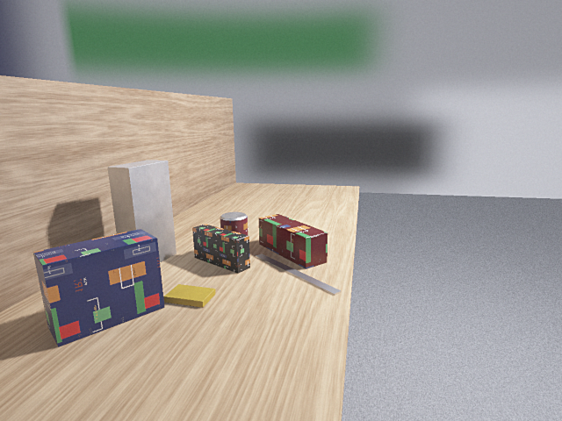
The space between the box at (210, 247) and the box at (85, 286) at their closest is 19.1 cm.
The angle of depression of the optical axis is 15°.
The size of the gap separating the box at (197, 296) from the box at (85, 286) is 0.8 cm.
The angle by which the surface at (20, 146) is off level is 90°.
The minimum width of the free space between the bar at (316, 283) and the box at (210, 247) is 5.1 cm.
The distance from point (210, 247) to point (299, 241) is 22.9 cm.
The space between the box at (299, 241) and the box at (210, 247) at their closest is 10.7 cm.
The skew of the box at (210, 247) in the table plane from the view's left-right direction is 39°.
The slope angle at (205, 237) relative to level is 89°.
